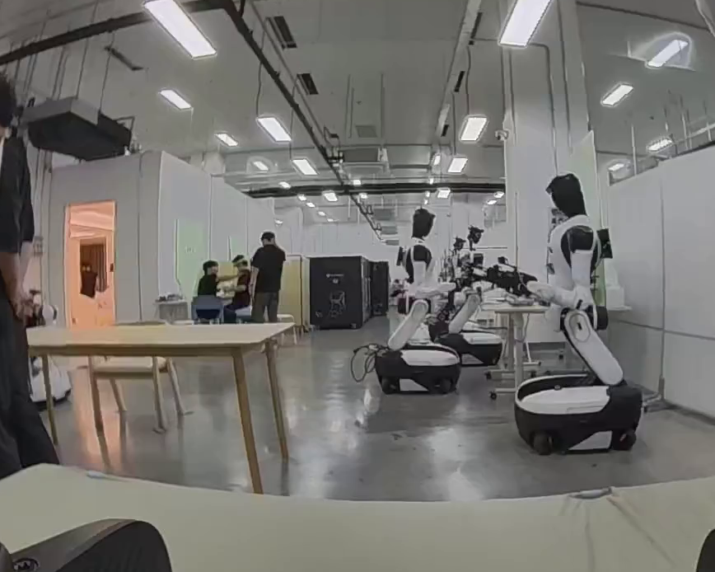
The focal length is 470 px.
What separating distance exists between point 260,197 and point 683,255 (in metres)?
7.525

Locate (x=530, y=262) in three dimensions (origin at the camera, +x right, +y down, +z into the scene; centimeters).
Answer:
(216.4, -30.9, 560.8)

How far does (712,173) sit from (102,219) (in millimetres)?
8220

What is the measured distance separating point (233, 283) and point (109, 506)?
236.51 inches

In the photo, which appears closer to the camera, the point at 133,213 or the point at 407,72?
the point at 133,213

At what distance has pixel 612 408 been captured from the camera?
6.943ft

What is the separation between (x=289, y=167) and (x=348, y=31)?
2.786 m

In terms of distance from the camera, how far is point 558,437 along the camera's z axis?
7.211 ft

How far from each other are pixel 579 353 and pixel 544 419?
1.463ft

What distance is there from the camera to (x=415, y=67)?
7.905m

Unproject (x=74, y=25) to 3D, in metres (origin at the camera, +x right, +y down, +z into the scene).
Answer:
(-4.524, -3.965, 5.774)

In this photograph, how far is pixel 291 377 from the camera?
4.807 meters

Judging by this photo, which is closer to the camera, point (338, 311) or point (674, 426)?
point (674, 426)

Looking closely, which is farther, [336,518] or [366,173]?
[366,173]

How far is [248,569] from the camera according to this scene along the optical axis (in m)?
0.741

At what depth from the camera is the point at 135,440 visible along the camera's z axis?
108.83 inches

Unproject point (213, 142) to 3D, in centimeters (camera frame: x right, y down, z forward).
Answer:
(-286.4, -278.6, 871.0)

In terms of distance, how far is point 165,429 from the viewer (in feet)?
9.905

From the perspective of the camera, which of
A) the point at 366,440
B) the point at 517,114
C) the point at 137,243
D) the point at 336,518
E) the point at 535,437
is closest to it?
the point at 336,518

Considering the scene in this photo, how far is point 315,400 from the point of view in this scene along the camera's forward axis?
381.0 centimetres

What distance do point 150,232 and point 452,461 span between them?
20.076 feet

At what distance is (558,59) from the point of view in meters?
5.457

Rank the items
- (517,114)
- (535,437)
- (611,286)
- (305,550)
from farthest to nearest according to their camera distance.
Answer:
(517,114)
(611,286)
(535,437)
(305,550)
